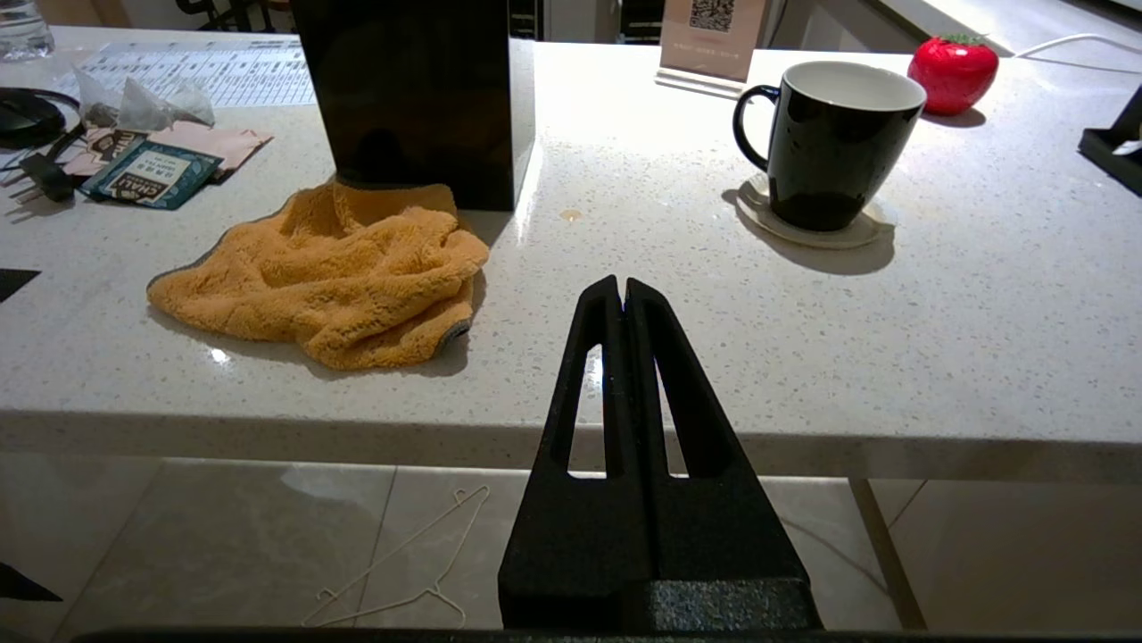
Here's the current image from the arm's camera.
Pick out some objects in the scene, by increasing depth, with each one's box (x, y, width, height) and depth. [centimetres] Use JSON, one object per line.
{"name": "orange cloth", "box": [147, 182, 342, 188], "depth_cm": 33.1}
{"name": "black mug", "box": [732, 62, 194, 169], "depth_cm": 37.5}
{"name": "black box", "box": [291, 0, 244, 211], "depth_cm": 38.5}
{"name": "green tea packet", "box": [79, 138, 143, 72], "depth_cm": 45.4}
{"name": "white coaster", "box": [737, 172, 160, 78], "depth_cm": 45.5}
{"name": "pink tea packet", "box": [64, 121, 209, 62], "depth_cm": 50.6}
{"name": "red apple", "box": [907, 35, 91, 80], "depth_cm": 57.4}

